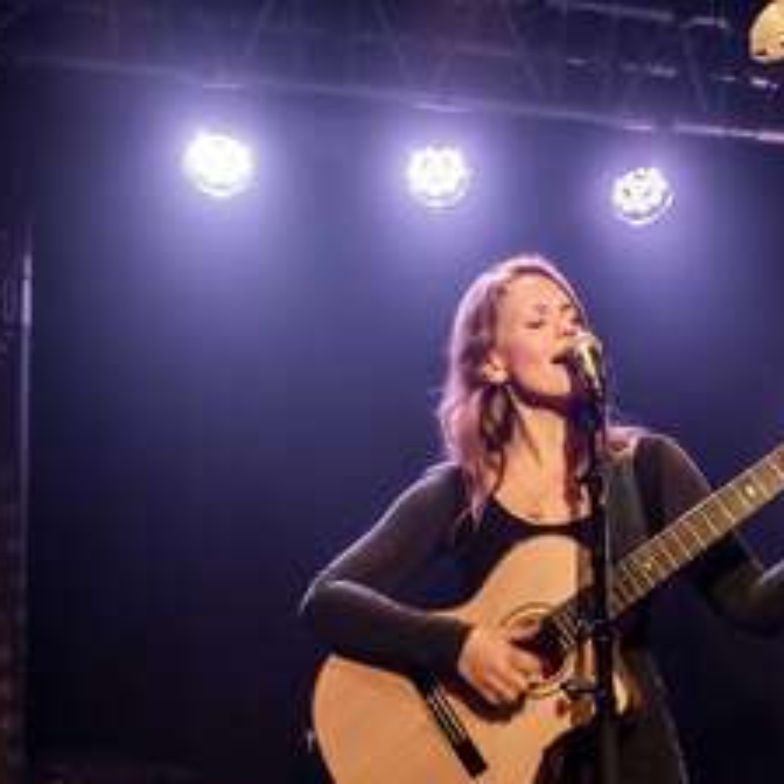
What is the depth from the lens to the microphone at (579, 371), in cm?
277.0
